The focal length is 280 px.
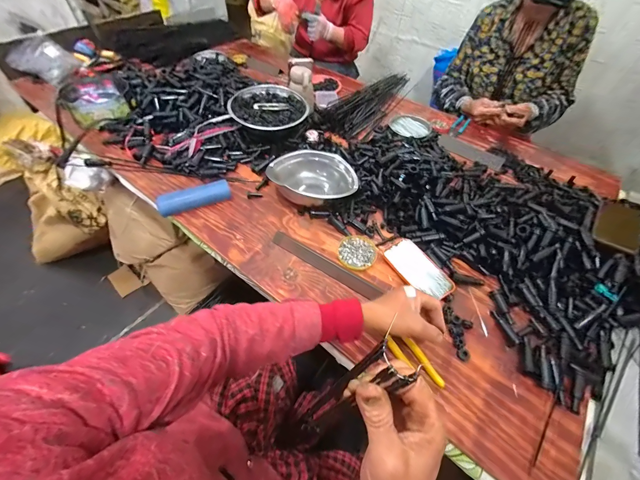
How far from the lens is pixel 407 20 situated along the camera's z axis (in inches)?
64.02

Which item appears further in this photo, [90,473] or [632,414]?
[632,414]

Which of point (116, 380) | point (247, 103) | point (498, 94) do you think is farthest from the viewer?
point (498, 94)

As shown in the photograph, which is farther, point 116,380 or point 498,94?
point 498,94

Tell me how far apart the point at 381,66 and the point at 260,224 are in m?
1.75

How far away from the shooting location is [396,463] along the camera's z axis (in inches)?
7.98

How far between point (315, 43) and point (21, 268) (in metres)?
1.70

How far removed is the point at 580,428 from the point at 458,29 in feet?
6.04

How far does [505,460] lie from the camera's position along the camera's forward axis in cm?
39.3

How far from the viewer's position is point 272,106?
0.84 m

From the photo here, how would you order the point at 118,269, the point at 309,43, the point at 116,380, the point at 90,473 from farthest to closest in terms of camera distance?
the point at 118,269 > the point at 309,43 > the point at 116,380 > the point at 90,473

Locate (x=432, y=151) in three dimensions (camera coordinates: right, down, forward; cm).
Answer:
(34.1, -26.7, 83.4)

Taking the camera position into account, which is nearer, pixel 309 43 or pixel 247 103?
pixel 247 103

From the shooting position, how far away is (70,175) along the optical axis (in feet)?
2.71

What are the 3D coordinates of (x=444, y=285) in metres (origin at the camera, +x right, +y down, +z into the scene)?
(0.244, 0.089, 0.542)

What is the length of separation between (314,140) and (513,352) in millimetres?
698

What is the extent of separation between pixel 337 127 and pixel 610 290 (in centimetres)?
76.8

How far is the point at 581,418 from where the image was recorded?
431 mm

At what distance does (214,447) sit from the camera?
15.72 inches

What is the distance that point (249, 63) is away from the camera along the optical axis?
1209 mm

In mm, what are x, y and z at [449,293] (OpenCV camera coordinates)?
(250, 103, 532)

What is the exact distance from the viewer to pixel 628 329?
1.707 ft

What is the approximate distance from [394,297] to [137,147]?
0.81m
